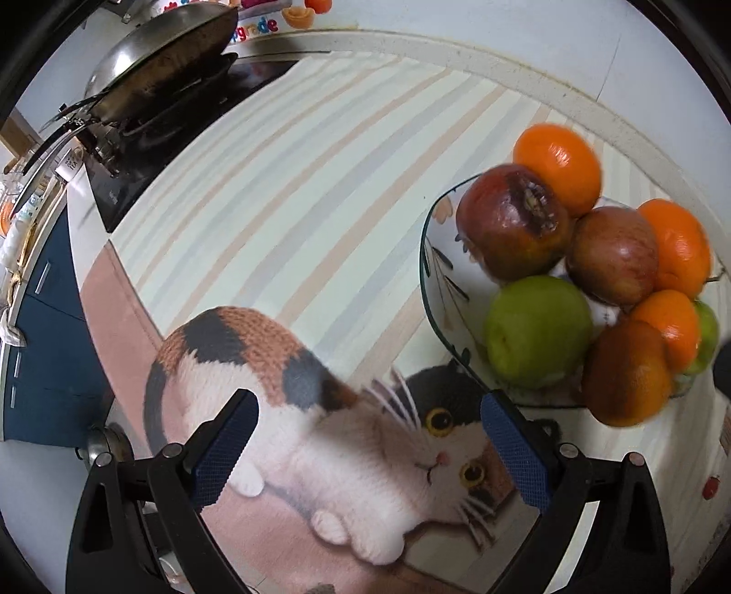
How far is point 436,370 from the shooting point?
155 mm

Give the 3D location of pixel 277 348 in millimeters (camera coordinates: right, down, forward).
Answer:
(-57, 24, 169)

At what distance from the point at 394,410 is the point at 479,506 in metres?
0.081

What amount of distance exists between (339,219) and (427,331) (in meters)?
0.102

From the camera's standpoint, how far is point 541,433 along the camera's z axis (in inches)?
2.77

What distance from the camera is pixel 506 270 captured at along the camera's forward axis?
12.6cm

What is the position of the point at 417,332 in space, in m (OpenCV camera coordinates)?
(0.029, 0.013, 0.163)

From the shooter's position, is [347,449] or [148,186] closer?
[347,449]

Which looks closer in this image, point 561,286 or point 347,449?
point 561,286

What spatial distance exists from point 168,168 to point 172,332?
23.9 cm

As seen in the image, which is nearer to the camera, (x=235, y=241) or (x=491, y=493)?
(x=491, y=493)

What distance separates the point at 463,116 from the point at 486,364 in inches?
9.80

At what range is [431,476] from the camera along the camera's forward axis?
0.443 feet

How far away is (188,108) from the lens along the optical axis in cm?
27.0

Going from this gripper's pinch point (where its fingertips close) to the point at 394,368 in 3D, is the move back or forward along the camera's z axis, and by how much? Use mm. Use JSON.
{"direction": "forward", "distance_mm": 28}

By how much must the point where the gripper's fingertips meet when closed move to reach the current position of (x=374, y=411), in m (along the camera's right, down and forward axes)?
(0.004, 0.022, 0.021)

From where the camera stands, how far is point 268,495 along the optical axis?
139mm

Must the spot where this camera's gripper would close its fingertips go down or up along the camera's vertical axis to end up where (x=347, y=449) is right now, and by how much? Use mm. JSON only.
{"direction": "down", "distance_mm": 44}

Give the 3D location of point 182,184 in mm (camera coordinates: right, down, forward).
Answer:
(-206, -140, 241)

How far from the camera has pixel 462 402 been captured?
0.147 meters

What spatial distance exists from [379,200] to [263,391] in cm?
15.5

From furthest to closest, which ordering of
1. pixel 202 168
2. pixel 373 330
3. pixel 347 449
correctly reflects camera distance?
pixel 202 168 > pixel 373 330 > pixel 347 449

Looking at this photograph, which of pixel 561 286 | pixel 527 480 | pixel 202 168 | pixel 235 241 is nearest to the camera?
pixel 527 480

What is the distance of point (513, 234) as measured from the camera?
0.372 ft

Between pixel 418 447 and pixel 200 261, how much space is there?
0.696 feet

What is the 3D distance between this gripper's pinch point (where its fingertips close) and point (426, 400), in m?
0.042

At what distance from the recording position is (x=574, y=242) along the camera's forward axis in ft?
0.417
